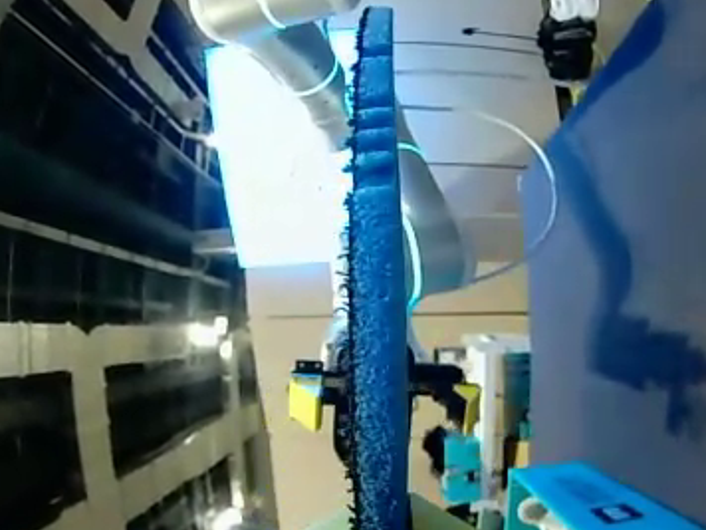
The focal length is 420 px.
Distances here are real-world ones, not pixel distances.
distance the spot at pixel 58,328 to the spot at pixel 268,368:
9 ft
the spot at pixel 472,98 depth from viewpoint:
7 ft
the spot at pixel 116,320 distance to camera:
14 ft
